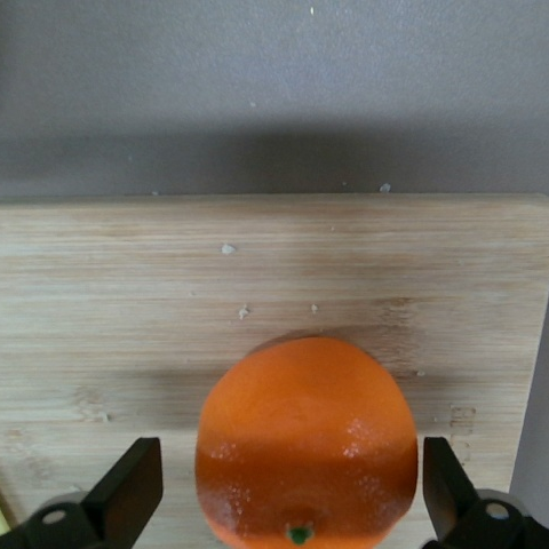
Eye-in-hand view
in the cam frame, jaws up or down toward the board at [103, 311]
Tell me briefly. Answer: Direction: up.
Which way should the end effector shift to line up with the board, left or right? Tell me briefly. Answer: Left!
Is the orange at a distance of less than 0.9 in from the tips of the gripper fingers? Return a boolean. Answer: false
